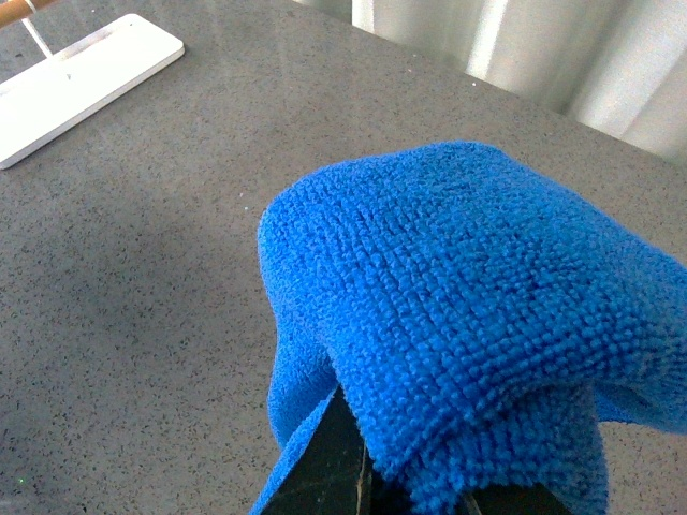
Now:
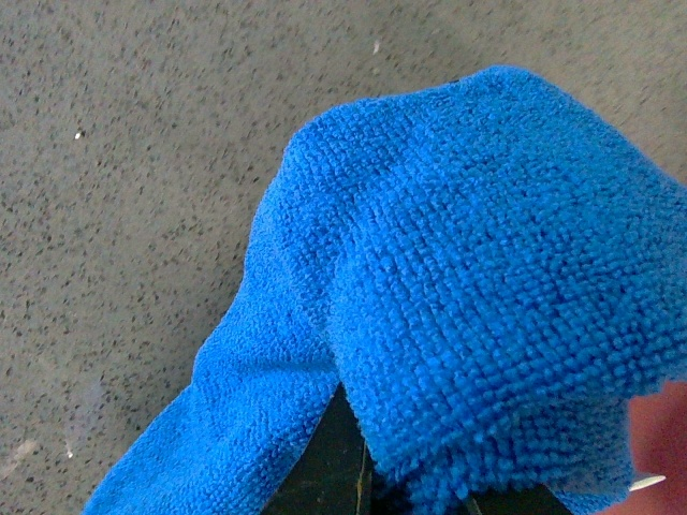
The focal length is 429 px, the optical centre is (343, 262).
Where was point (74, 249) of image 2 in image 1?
hidden
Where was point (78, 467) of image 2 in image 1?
out of view
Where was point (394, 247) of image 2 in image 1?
moved
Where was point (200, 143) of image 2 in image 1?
hidden
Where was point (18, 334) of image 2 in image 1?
hidden
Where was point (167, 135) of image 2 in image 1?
hidden
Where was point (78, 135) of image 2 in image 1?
hidden
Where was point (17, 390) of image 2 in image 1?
hidden
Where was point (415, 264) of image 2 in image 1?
moved
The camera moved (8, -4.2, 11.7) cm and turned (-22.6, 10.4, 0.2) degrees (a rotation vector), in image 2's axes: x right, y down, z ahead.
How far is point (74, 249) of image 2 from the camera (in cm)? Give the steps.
Same point in image 1: hidden, so can't triangulate
Depth ≈ 21.2 cm
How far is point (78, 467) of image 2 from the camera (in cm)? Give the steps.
Same point in image 1: out of view, so can't triangulate
Depth ≈ 20.1 cm
